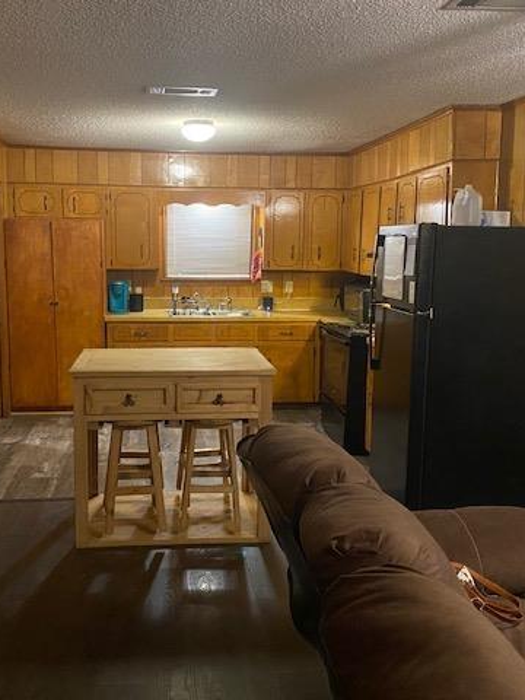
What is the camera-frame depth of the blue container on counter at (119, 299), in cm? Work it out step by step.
Edge pixels: (119, 280), (118, 314)
True size across the line of sight ~ 31.4 cm
Apparent size = sqrt((119 - 118)**2 + (314 - 280)**2) = 34 px
Focal length ~ 720 px
Distance = focal length * true size / apparent size = 720 * 31.4 / 34 = 664.9 cm
